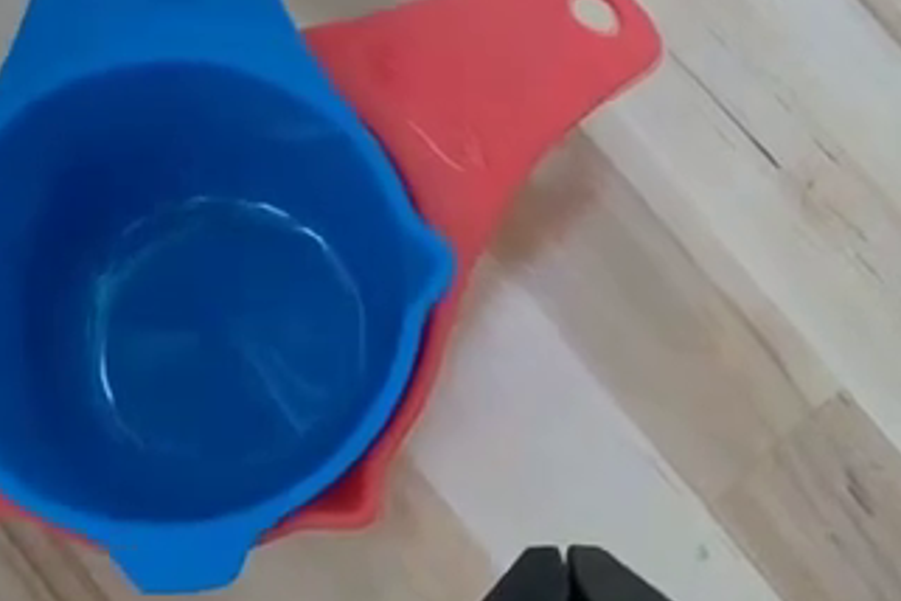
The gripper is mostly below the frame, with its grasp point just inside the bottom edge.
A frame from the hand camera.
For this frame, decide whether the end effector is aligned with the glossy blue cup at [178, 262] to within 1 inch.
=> No
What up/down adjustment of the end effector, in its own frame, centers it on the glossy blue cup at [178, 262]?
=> Up: 23 millimetres
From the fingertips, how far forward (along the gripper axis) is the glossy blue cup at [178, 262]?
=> 88 millimetres
